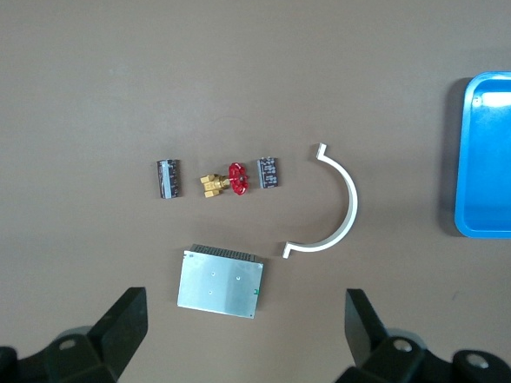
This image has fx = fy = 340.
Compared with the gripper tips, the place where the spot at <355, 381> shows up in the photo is lower.
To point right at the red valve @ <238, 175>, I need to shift 0.03 metres to the left and 0.04 metres up.
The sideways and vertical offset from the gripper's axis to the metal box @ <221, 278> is 0.06 metres to the left and 0.13 metres down.
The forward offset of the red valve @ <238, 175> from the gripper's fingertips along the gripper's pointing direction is 0.36 metres.
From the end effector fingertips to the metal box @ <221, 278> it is 0.40 metres.
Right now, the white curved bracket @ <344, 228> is 0.41 metres from the gripper tips.
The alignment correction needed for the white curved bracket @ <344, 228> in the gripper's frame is 0.14 metres to the right and 0.05 metres down.
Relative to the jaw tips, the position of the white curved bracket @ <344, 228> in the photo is higher.
